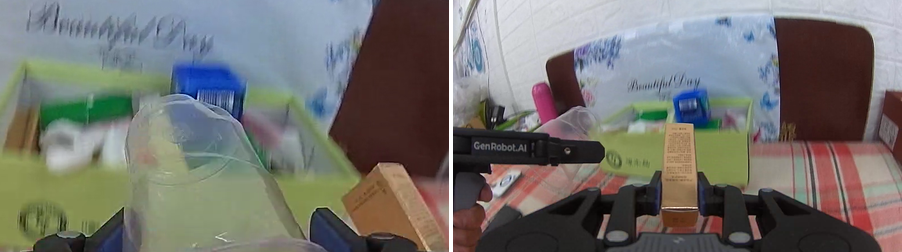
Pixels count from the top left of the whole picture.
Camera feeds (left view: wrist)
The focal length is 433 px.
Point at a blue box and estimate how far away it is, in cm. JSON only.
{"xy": [211, 87], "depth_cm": 34.7}
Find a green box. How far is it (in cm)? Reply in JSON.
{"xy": [28, 183], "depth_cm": 25.5}
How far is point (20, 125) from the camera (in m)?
0.346
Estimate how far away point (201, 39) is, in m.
0.398
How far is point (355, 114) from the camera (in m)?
0.479
